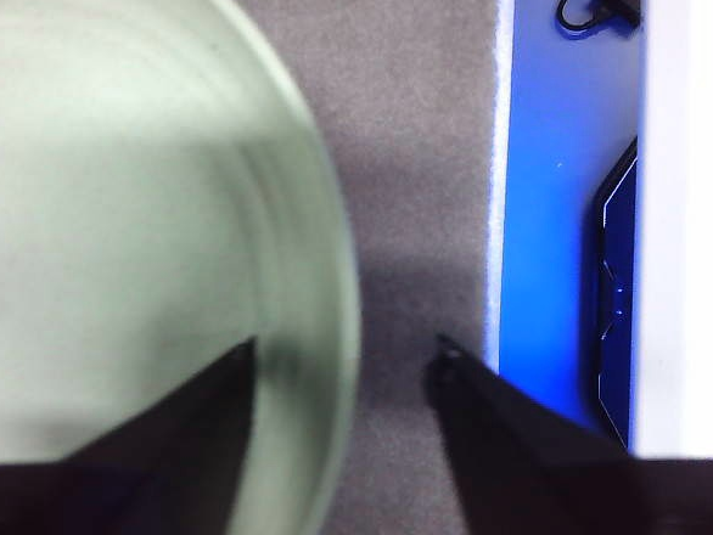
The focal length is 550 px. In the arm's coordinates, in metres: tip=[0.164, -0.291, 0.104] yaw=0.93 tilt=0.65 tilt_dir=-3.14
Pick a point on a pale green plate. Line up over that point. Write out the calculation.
Pale green plate: at (147, 219)
Where the gripper would land: (344, 355)
Offset right in the image: about -0.047 m
Offset up in the image: about 0.035 m
Image right, in the arm's axes = (cos(yaw), sin(yaw)) = (cos(0.93), sin(0.93)) = (0.598, 0.802)
Image up, in the arm's axes = (-sin(yaw), cos(yaw)) = (-0.802, 0.598)
Move = offset right * image right + offset up * image up = -0.047 * (0.598, 0.802) + 0.035 * (-0.802, 0.598) = (-0.056, -0.017) m
Target = tip + move = (0.164, -0.291) + (-0.056, -0.017) = (0.108, -0.308) m
Length of the move = sqrt((-0.056)^2 + (-0.017)^2) = 0.059 m
Lined up before moving (within 0.02 m)? 0.059 >= 0.02, so no
